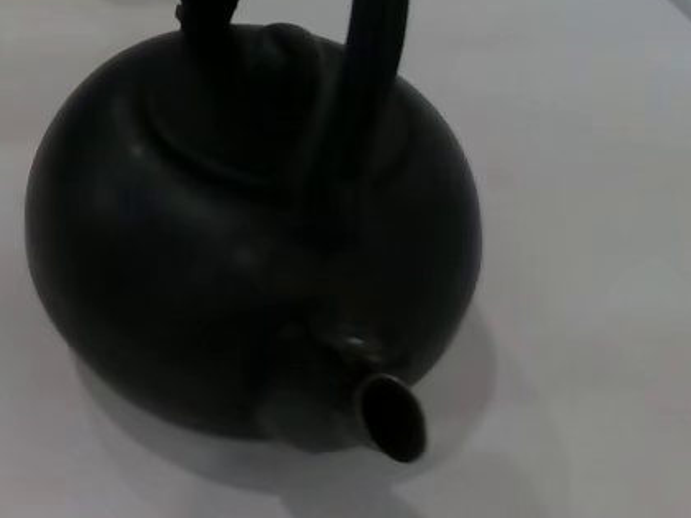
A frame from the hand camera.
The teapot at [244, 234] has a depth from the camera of 231 mm.
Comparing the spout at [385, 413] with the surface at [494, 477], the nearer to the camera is the spout at [385, 413].
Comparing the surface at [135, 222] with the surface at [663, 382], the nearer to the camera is the surface at [135, 222].
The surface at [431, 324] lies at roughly 256 mm from the camera.
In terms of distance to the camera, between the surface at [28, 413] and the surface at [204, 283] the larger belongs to the surface at [28, 413].
